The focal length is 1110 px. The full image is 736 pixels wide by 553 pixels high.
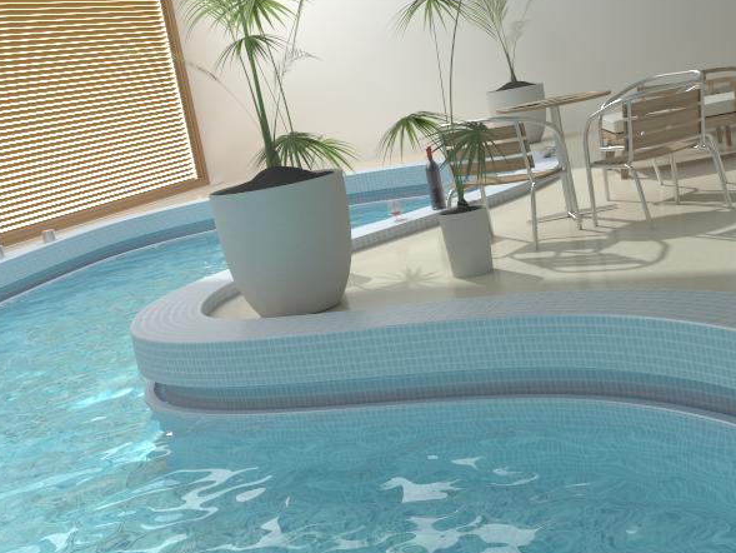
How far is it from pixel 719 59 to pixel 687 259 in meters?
8.08

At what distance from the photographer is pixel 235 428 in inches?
184

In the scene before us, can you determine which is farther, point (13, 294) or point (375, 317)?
point (13, 294)

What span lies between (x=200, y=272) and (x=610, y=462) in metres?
6.15

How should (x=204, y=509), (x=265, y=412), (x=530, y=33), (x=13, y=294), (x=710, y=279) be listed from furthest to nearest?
(x=530, y=33) > (x=13, y=294) > (x=265, y=412) > (x=710, y=279) > (x=204, y=509)

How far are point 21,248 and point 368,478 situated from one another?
7.57 meters

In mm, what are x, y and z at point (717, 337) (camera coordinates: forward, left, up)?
(3531, -1126, -196)

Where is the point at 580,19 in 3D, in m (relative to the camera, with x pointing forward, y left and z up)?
(12.77, -2.49, 3.01)

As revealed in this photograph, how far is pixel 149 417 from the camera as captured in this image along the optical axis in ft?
16.7

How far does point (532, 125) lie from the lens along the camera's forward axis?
12.2m

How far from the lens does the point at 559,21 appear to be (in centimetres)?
1288

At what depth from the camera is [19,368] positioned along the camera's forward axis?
6.76m

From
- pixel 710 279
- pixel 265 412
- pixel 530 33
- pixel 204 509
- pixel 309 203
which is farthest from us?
pixel 530 33

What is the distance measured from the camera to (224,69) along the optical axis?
14892 mm

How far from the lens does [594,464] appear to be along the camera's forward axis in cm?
350

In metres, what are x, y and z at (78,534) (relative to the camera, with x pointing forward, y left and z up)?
(3.82, 0.97, -0.86)

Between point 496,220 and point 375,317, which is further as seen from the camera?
point 496,220

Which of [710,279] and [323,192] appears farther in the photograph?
[323,192]

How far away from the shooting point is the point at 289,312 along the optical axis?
5.30 metres

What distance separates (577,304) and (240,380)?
1.50 m

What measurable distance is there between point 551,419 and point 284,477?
3.19 feet

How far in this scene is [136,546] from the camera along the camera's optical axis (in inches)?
142

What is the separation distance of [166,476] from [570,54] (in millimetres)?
9821
